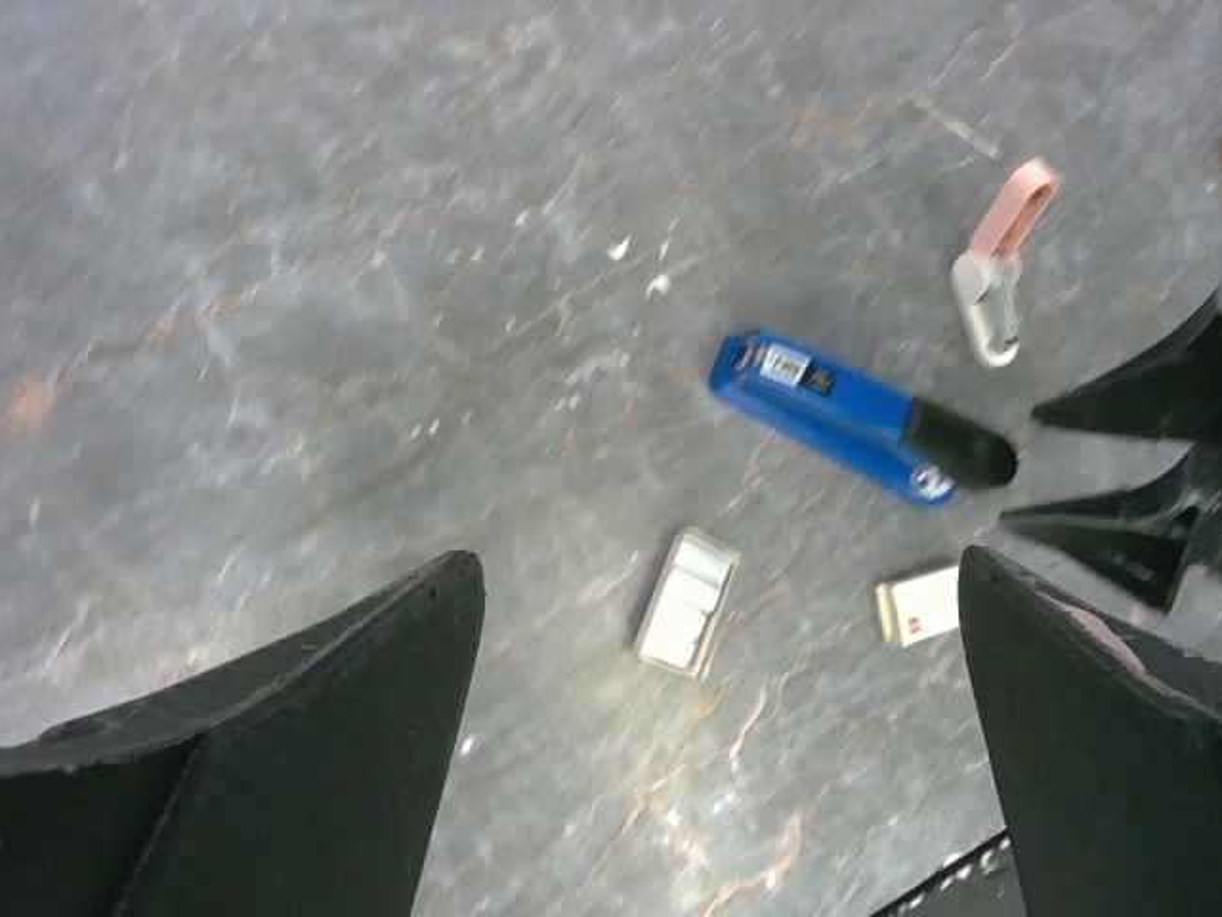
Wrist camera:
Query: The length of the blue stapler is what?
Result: Roughly 15 cm at its longest.
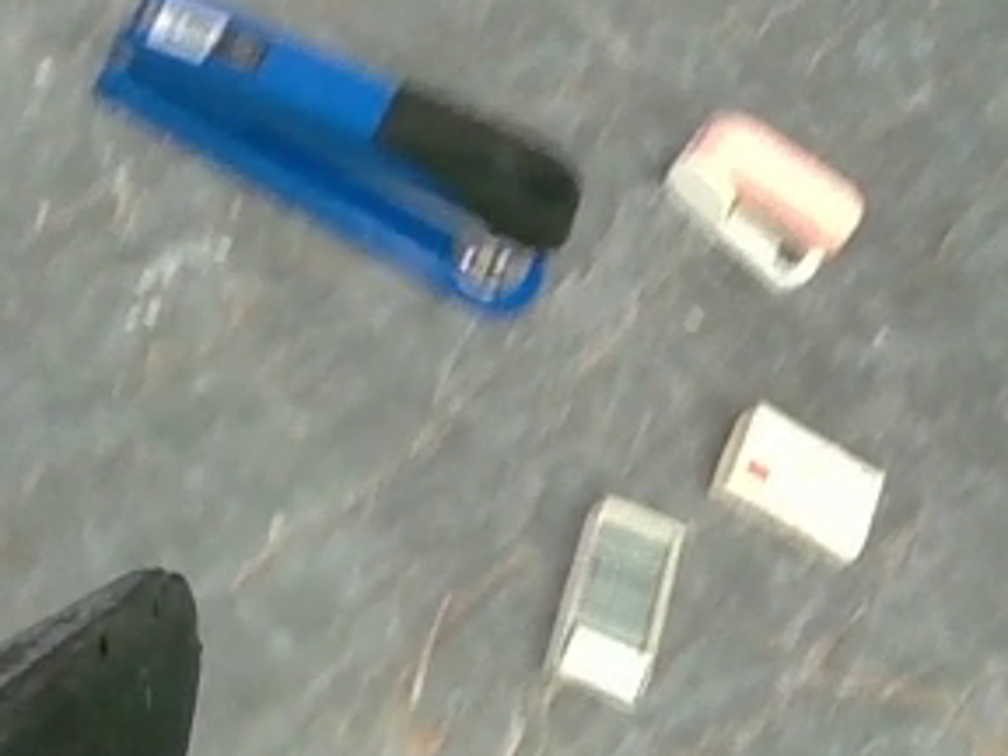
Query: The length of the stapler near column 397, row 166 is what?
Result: Roughly 14 cm at its longest.
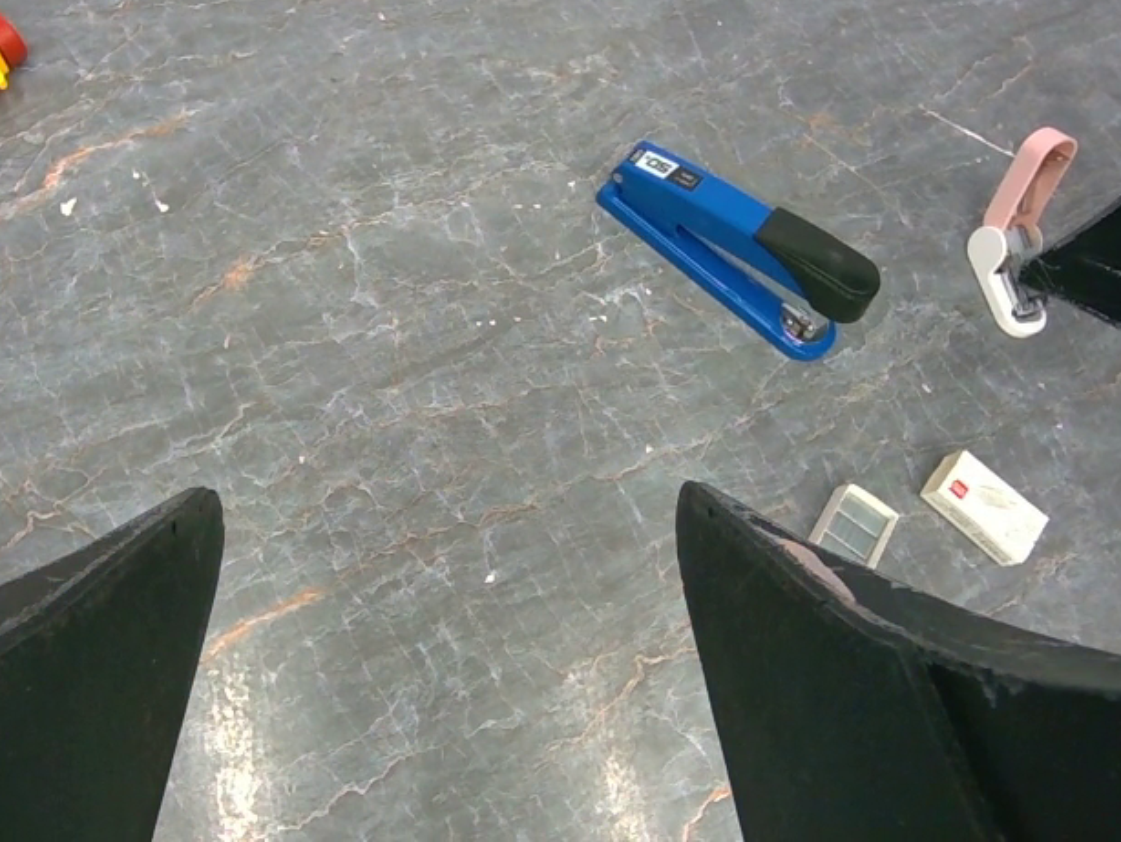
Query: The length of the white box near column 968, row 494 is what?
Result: Roughly 6 cm at its longest.
